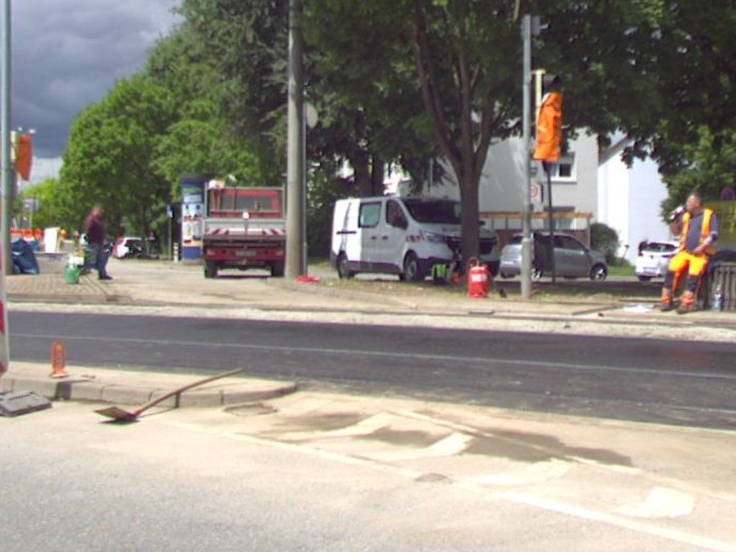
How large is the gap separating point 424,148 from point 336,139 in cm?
1771

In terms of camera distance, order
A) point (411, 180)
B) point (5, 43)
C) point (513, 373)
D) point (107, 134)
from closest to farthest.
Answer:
point (513, 373) → point (5, 43) → point (411, 180) → point (107, 134)

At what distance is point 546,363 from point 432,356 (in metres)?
1.26

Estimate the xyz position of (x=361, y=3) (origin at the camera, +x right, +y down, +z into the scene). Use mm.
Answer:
(-118, -5075, 20322)

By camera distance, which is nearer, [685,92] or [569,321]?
[569,321]

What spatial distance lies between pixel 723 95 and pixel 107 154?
45.7 meters

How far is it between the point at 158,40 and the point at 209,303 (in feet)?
213

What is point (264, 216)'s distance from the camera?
28.7 meters

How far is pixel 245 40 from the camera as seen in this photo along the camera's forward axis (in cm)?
4166

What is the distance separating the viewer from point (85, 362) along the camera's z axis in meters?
10.2

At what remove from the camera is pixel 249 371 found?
9.90m

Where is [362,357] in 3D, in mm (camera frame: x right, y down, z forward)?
(-55, 762, 10533)

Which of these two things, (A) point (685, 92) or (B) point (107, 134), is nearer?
(A) point (685, 92)

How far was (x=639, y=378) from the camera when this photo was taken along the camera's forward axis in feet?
29.0

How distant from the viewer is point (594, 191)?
177 feet

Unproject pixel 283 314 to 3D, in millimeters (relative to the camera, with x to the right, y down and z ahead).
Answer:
(-1193, 514, 15413)

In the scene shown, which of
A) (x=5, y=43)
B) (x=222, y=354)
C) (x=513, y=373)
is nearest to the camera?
(x=513, y=373)

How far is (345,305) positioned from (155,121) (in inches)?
1987

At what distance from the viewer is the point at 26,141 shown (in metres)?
22.8

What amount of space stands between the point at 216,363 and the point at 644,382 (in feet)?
13.0

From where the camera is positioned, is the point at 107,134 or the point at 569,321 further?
the point at 107,134

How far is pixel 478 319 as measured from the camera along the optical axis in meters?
14.1

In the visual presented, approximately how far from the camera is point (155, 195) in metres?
69.9
